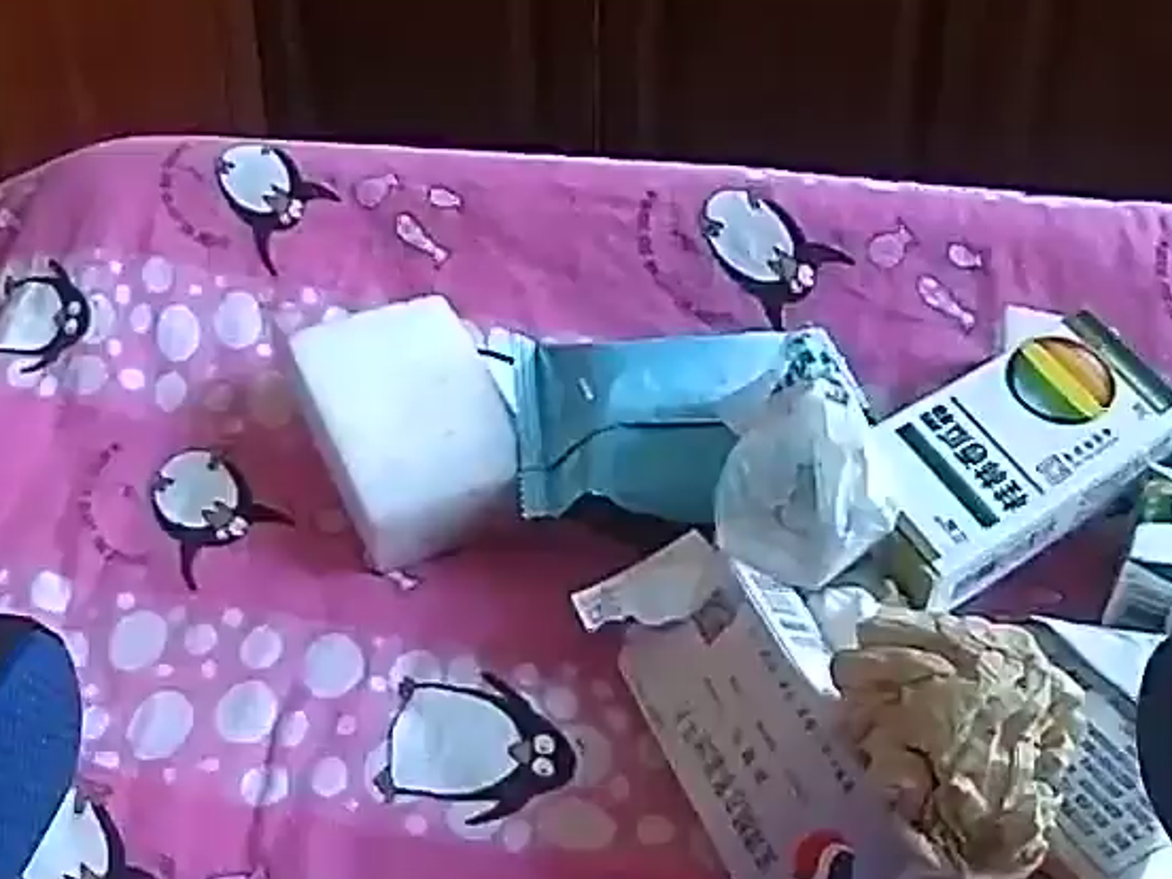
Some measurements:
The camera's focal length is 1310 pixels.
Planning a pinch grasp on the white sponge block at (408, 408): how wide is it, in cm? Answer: 6.0cm
